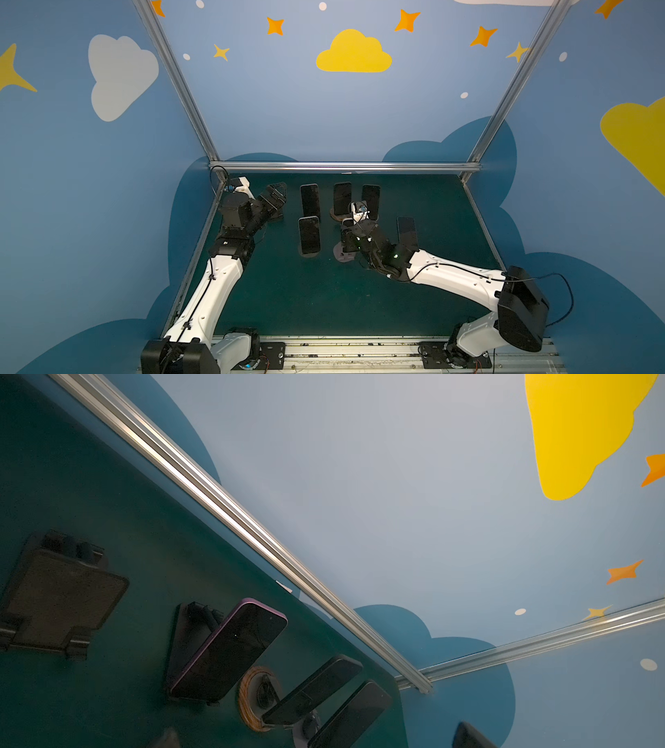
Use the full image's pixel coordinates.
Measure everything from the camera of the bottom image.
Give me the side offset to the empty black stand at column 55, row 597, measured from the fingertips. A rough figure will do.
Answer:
Approximately 211 millimeters left.
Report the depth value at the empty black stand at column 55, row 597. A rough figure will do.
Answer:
That's 222 millimeters.
